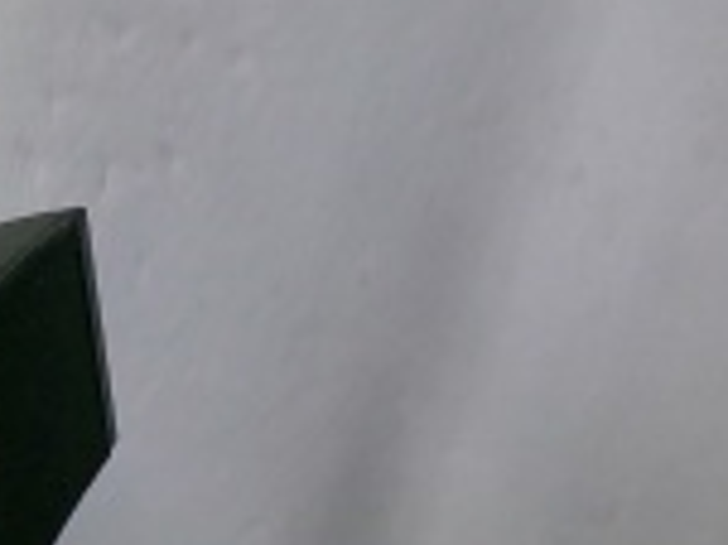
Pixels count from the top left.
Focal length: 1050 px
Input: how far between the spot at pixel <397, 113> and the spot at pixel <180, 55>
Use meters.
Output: 0.049 meters.
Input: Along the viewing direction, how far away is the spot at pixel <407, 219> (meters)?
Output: 0.237 meters.
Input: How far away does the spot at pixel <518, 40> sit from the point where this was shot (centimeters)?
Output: 23.1 centimeters.
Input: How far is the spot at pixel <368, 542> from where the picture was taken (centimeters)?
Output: 24.7 centimeters.
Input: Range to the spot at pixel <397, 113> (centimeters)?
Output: 23.4 centimeters.
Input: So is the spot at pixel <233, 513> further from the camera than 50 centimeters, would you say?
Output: No.
